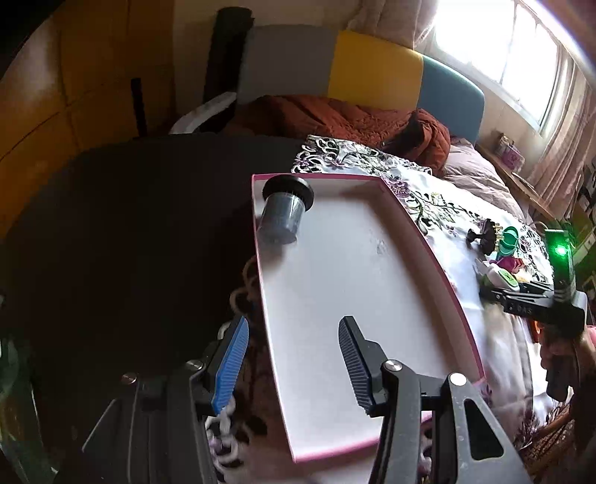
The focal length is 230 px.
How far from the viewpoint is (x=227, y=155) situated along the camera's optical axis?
14.33 inches

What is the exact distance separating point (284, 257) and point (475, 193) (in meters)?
0.661

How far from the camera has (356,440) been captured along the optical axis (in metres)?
0.134

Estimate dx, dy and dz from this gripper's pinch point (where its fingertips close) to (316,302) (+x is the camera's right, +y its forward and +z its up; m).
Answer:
(0.022, 0.078, -0.005)

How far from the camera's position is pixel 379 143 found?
57.2cm

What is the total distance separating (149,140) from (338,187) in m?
0.457

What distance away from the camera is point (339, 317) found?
0.660 feet

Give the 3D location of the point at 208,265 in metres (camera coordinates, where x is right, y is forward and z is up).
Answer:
(-0.087, 0.225, -0.006)

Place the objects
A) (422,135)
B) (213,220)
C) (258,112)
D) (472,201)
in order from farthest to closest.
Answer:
(258,112)
(422,135)
(472,201)
(213,220)

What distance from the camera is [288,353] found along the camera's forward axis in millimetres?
177

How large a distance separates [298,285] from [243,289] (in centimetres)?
5.2

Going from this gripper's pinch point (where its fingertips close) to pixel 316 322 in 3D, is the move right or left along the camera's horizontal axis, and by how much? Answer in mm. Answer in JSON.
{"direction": "right", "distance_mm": 21}

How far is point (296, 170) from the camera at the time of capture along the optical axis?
0.347 m

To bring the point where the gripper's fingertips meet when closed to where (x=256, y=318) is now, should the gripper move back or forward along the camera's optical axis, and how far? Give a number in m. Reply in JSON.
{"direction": "forward", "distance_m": 0.065}

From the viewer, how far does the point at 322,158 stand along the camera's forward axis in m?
0.378

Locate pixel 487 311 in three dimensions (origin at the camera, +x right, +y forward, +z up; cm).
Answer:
(26.5, 22.3, -7.0)

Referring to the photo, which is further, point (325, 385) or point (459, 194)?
point (459, 194)

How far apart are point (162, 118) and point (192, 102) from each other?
212 millimetres

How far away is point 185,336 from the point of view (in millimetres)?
178

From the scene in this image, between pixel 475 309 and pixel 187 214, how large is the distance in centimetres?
39.3

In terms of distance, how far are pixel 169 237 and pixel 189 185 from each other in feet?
0.348

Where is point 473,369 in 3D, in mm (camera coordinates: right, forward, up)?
(175, 152, -107)

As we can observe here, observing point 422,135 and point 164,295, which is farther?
point 422,135

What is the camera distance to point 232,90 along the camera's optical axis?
77.8 cm

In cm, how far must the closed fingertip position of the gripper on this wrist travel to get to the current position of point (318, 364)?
7.0

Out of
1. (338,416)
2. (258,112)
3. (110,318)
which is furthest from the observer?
(258,112)

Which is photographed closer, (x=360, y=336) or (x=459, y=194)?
(x=360, y=336)
